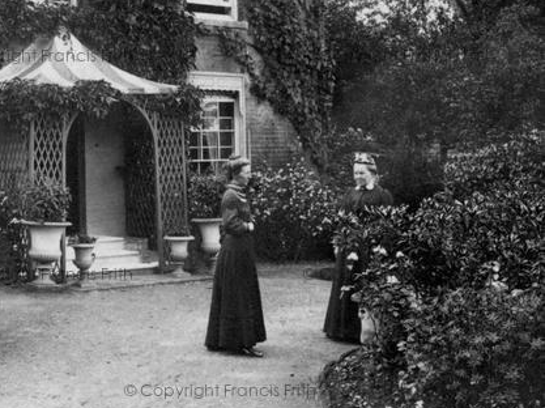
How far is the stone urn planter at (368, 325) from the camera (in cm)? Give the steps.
Edges: (365, 309), (366, 345)
Real span ≈ 28.1 cm
Span in the image = √((366 − 365)² + (345 − 309)²) = 36 px
Focal length ≈ 1020 px
Distance from the camera = focal length × real span ÷ span in the image = 1020 × 28.1 ÷ 36 = 796.2 cm
